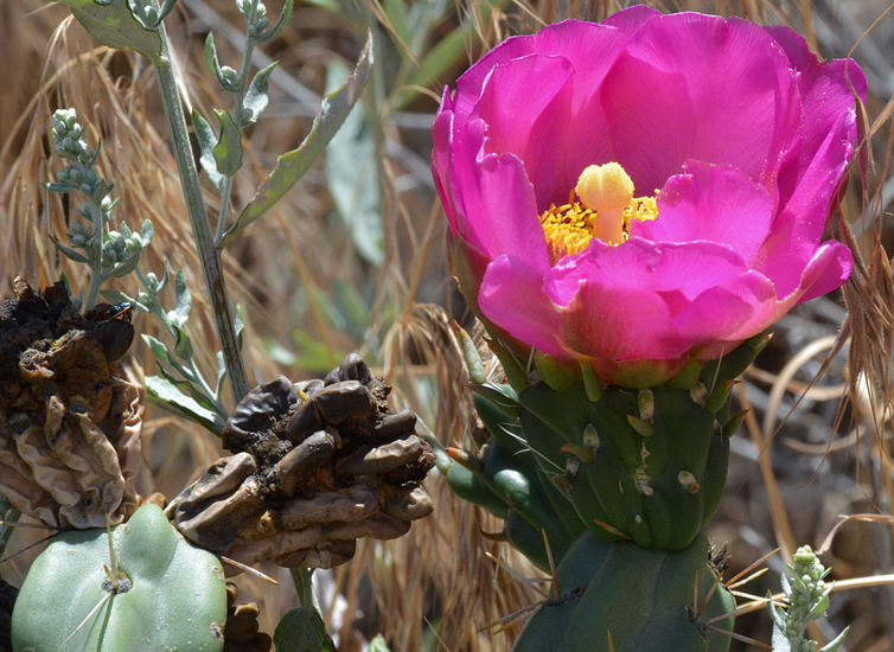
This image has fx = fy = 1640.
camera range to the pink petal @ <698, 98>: 9.2 inches.
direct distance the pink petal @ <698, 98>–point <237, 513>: 3.4 inches.
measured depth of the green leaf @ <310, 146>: 9.2 inches.
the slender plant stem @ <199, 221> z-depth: 9.6 inches.
